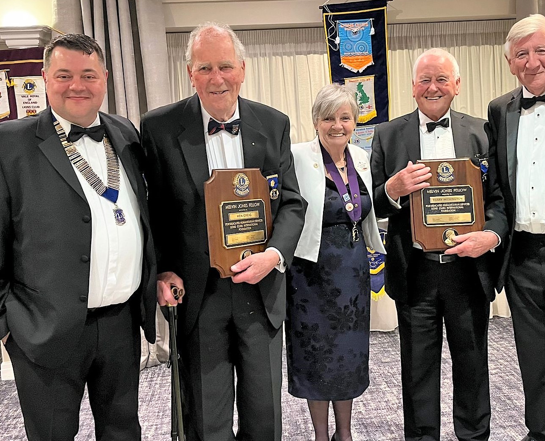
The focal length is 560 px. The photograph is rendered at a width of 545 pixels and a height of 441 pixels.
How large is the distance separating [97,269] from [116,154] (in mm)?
404

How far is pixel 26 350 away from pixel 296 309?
107 centimetres

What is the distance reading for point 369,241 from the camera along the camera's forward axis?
2.47 meters

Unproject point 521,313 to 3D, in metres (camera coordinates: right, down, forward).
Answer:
(1.07, 0.40, 2.40)

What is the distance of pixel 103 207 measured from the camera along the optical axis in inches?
75.2

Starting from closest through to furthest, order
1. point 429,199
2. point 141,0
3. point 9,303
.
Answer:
point 9,303 → point 429,199 → point 141,0

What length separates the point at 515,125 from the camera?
231 cm

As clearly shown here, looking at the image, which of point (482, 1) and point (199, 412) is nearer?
point (199, 412)

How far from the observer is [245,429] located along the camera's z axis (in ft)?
7.32

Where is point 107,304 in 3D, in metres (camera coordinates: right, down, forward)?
(-0.56, 0.29, 1.94)

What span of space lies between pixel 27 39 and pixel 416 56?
309cm

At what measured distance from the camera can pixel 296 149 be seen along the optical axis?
96.5 inches

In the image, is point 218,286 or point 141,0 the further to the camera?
point 141,0

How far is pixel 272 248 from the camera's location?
80.9 inches

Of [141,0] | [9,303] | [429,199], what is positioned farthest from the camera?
[141,0]

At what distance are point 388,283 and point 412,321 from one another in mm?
195

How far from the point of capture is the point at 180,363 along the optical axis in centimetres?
224

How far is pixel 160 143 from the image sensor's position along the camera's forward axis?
6.85 ft

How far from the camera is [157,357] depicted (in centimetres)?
435

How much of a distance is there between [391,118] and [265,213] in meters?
3.01

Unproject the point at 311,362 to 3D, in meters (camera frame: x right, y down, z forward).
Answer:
(0.17, 0.61, 2.43)

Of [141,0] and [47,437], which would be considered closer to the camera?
[47,437]

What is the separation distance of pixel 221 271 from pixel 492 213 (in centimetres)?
120
